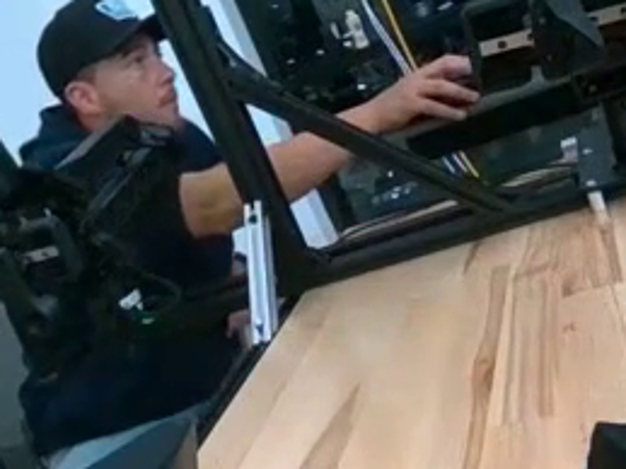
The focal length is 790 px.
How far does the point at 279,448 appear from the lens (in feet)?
1.737

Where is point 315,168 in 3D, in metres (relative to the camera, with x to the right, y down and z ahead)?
(0.003, -0.068, 0.848)

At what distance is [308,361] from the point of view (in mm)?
653

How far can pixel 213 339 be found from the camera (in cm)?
88.3

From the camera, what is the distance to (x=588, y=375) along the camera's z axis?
46.0 centimetres

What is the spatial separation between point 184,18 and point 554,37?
367mm

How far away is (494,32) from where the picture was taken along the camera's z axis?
545 mm

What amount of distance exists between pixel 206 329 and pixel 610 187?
17.38 inches

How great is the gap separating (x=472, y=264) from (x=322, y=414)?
9.00 inches

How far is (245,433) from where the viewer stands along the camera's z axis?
1.885 feet

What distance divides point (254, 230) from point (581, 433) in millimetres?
451

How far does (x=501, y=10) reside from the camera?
54.1 cm

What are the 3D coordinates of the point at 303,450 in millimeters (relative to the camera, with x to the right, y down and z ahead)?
(-6, 144, 515)

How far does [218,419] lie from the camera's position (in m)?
0.617

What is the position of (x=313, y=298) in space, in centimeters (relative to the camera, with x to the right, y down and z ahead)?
(0.0, 6.6, 79.9)

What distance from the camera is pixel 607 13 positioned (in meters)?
0.529

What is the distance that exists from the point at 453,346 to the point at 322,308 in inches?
8.43
